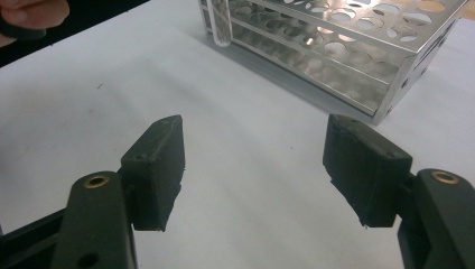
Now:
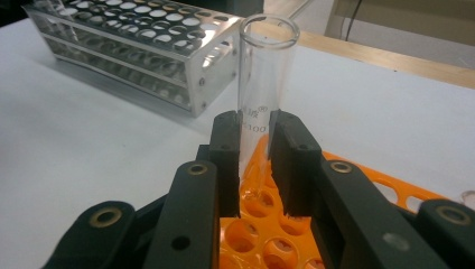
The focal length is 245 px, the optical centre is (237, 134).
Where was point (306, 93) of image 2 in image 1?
out of view
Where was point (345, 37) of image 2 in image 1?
out of view
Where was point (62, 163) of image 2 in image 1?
[228, 156]
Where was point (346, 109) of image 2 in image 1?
out of view
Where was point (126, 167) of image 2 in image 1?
[298, 176]
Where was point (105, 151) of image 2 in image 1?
[272, 151]
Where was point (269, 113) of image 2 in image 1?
moved
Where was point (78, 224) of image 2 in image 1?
on the gripper
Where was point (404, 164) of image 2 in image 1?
out of view
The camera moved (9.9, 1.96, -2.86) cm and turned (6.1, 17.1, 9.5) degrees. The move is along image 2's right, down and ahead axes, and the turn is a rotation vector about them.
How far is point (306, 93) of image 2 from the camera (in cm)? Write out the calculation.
Same point in image 1: out of view, so can't triangulate
Estimated depth ≈ 30.2 cm
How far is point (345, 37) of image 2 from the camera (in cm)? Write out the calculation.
Same point in image 1: out of view, so can't triangulate
Estimated depth ≈ 141.3 cm
